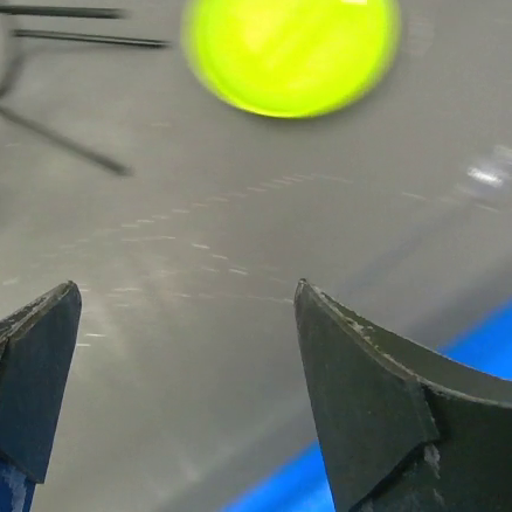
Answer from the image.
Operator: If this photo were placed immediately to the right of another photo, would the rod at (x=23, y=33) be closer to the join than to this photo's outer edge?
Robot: yes
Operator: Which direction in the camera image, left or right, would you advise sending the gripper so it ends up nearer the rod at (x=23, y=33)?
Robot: left
